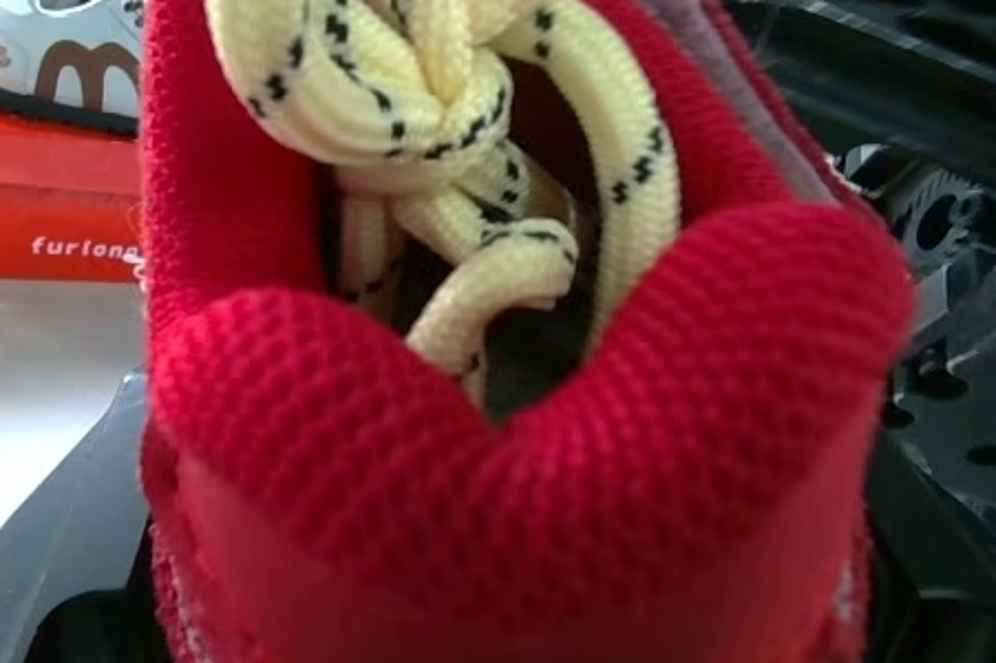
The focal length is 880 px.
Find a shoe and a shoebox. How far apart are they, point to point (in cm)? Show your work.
Shoe: pixel (668, 423), depth ≈ 5.4 cm
Shoebox: pixel (34, 197), depth ≈ 44.1 cm
Difference across the image ≈ 20.6 cm
Depth difference = 44.1 − 5.4 = 38.7 cm
Total distance = √(difference across the image² + depth difference²) = √(20.6² + 38.7²) = 43.8 cm
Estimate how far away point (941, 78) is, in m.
0.086
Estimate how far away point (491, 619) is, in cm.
5.2
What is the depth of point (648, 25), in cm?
6.1
